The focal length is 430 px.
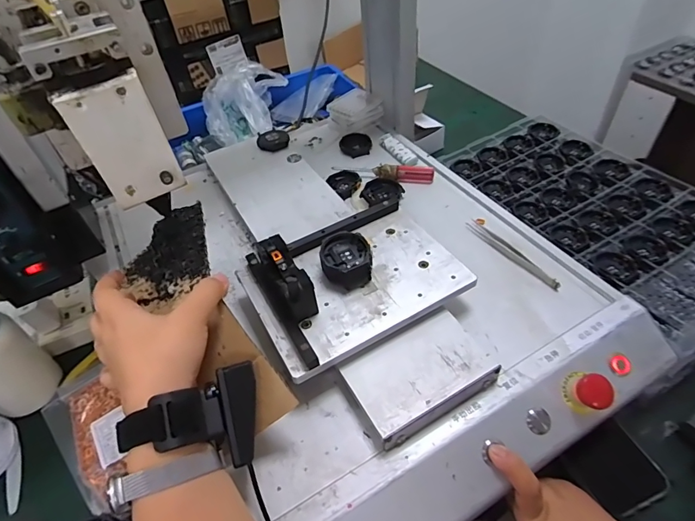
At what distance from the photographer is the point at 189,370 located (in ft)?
0.965

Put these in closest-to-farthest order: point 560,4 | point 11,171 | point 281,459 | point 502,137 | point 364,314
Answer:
point 281,459 < point 364,314 < point 11,171 < point 502,137 < point 560,4

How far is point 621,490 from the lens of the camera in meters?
0.493

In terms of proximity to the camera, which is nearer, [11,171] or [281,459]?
[281,459]

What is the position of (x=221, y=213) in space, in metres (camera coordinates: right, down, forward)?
(-0.168, -0.063, 0.572)

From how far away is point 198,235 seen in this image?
15.46 inches

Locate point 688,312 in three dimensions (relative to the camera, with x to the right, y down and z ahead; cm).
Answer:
(39.1, 6.0, 48.9)

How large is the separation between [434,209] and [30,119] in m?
0.417

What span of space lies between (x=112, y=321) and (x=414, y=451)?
253 mm

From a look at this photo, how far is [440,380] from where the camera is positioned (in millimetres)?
361

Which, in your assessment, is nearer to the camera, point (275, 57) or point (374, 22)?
point (374, 22)

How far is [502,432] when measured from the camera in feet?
1.176

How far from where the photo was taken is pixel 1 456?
520mm

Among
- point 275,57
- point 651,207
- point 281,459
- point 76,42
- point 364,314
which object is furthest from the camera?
point 275,57

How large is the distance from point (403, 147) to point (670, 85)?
880 millimetres

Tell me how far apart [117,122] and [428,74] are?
94.1 cm

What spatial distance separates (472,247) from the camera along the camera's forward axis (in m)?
0.494

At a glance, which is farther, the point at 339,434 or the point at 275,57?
the point at 275,57

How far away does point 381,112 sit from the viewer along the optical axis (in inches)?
27.13

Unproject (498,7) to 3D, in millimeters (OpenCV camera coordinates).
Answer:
(573, -960, 1622)

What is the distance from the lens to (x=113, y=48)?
27.4 cm

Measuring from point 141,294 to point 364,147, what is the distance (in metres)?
0.391

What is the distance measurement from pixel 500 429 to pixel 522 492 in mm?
48
